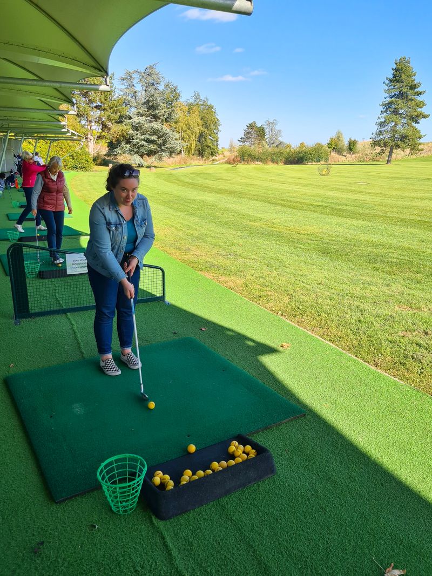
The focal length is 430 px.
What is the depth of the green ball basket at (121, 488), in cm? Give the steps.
Edge pixels: (121, 454), (122, 515)
True size ≈ 36.7 cm
Apparent size = √((122 - 121)² + (515 - 454)²) = 61 px
Depth = focal length · true size / apparent size = 430 · 36.7 / 61 = 258.7 cm
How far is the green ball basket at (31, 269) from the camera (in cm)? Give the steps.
Edge pixels: (32, 261), (32, 277)
True size ≈ 27.8 cm
Apparent size = 277 - 261 = 16 px
Depth = focal length · true size / apparent size = 430 · 27.8 / 16 = 747.1 cm
